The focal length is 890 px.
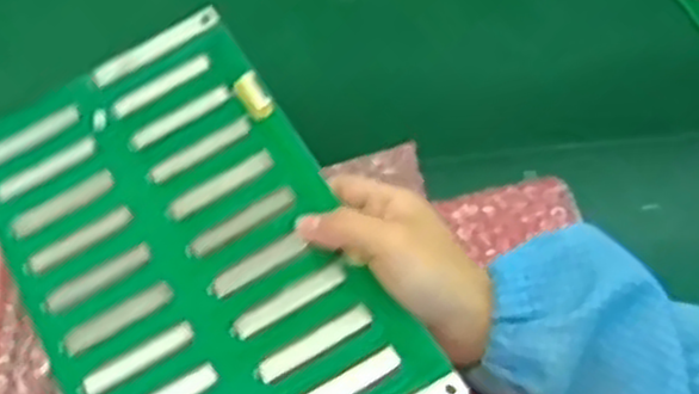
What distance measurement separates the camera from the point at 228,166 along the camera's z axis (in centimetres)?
47.7

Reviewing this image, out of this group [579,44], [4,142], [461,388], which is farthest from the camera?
[579,44]

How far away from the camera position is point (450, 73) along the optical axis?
68.2 centimetres

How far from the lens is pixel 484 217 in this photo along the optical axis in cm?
53.4

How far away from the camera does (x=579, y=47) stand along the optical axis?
2.237 feet

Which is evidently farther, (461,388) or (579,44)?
(579,44)

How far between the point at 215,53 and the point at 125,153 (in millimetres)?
79

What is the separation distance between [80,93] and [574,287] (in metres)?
0.29

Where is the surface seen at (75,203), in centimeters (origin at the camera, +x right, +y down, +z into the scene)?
(-14.9, 0.4, 47.7)

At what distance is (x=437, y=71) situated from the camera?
68.7cm

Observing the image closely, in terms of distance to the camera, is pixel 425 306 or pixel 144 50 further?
pixel 144 50

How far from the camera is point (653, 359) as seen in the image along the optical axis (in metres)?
0.41

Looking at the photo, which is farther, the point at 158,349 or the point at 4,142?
the point at 4,142

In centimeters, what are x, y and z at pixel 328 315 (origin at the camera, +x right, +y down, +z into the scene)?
(-1.1, 5.9, 43.7)

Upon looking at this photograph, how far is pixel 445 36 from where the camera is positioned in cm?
69.5

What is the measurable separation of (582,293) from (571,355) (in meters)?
0.03

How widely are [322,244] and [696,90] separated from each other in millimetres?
358

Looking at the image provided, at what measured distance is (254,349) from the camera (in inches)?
16.88

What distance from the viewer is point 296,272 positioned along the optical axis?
445mm

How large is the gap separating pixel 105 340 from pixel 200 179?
0.10 metres

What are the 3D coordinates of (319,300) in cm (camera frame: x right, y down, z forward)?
(-1.5, 5.1, 44.0)

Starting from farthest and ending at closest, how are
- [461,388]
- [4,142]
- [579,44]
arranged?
[579,44] → [4,142] → [461,388]

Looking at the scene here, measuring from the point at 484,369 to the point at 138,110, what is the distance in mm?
239
